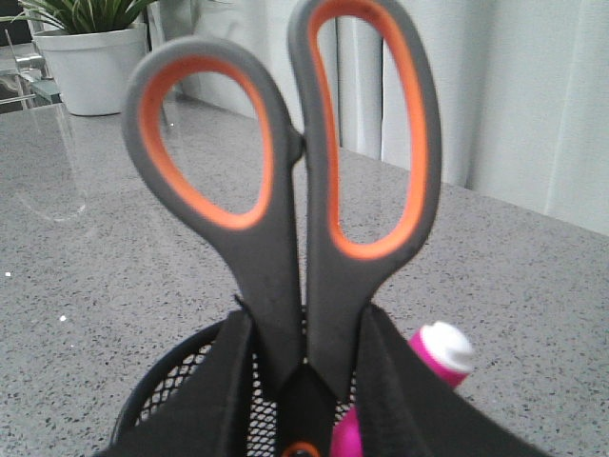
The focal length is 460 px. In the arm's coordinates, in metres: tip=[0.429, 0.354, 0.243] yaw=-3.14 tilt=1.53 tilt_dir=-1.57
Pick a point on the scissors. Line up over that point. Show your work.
Scissors: at (284, 189)
Going straight down, the gripper lands at: (310, 345)
Error right in the picture ≈ -0.003 m
Error up in the picture ≈ -0.003 m
Picture right, in the arm's axes = (cos(yaw), sin(yaw)) = (cos(-3.14), sin(-3.14)) = (-1.000, -0.002)
Picture up, in the arm's axes = (-sin(yaw), cos(yaw)) = (0.002, -1.000)
Move = error right * picture right + error up * picture up = -0.003 * (-1.000, -0.002) + (-0.003) * (0.002, -1.000) = (0.003, 0.003) m
Goal = tip + move = (0.429, 0.354) + (0.003, 0.003) = (0.432, 0.357) m
Length of the move = sqrt(0.003^2 + 0.003^2) = 0.004 m
Lined up to begin with (within 0.02 m)? 0.004 < 0.02, so yes
